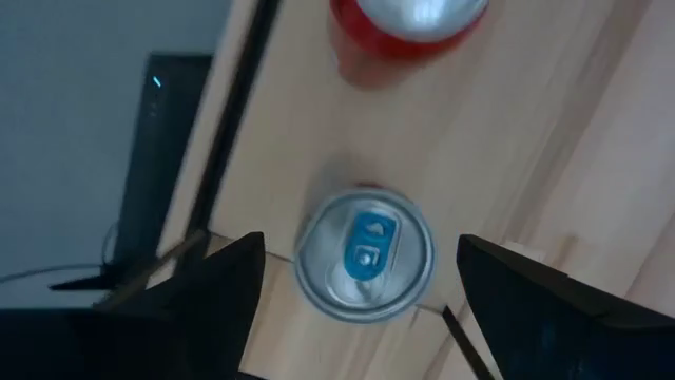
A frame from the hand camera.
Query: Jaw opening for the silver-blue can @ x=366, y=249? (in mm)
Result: Around 49 mm across.
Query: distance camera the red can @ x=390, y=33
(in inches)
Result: Maybe 4.7 in.
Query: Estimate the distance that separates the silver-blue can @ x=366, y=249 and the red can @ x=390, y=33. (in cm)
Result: roughly 7.7 cm
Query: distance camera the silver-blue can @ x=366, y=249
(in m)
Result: Around 0.120 m.
